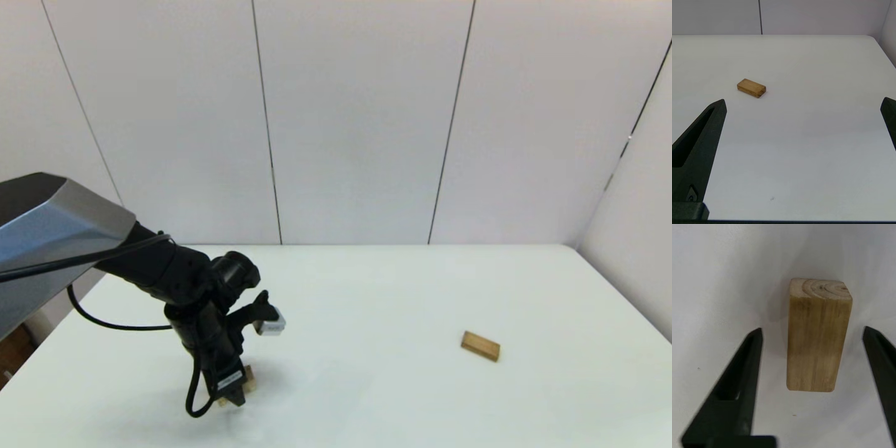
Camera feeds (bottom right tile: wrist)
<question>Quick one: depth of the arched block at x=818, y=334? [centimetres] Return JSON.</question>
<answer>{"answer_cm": 10.4}</answer>
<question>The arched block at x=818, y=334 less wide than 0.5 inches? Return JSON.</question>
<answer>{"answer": false}</answer>
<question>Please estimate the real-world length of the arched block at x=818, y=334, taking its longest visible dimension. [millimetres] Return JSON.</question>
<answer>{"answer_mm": 64}</answer>
